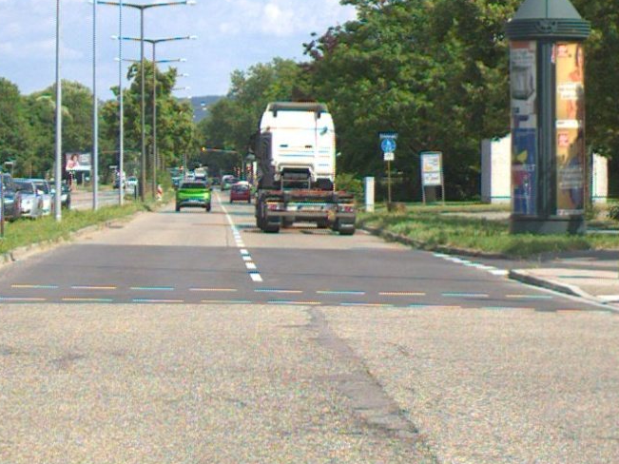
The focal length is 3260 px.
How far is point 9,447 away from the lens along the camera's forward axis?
49.5 feet

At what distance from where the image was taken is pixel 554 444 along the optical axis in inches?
610

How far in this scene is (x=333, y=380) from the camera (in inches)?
767

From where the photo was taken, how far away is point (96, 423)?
16.3m

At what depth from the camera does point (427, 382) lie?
19.1 meters

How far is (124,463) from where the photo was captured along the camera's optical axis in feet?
47.4

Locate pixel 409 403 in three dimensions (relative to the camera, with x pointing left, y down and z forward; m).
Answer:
(-0.54, 0.93, 17.74)

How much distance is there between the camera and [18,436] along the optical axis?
15634mm

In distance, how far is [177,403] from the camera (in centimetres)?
1753

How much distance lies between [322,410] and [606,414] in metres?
1.49

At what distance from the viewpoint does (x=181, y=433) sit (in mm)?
15877

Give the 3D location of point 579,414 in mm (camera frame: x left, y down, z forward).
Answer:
(-1398, 938, 16996)

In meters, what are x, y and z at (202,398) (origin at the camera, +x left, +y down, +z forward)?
(0.59, 0.91, 17.89)
